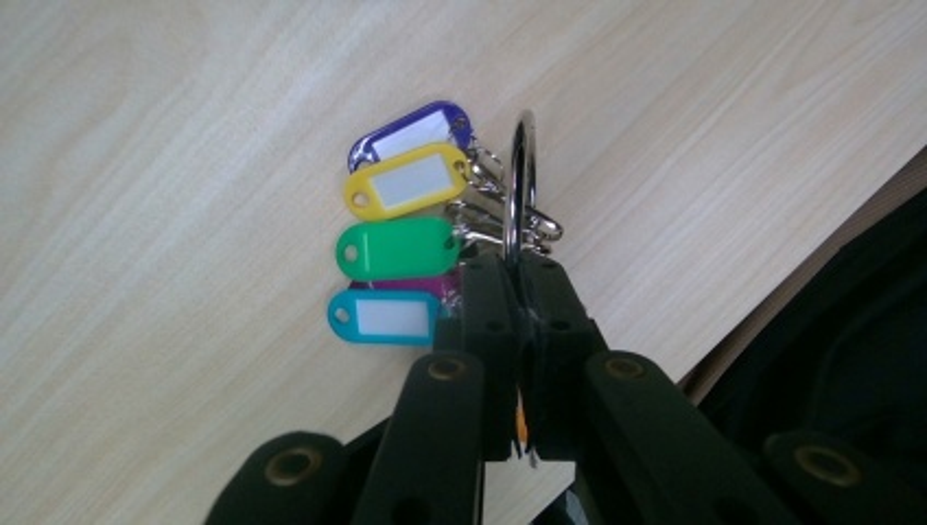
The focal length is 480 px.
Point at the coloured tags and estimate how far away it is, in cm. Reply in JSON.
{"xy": [401, 250], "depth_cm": 17.8}
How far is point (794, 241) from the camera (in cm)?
21.8
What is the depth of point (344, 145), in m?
0.174
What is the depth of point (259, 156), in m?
0.170
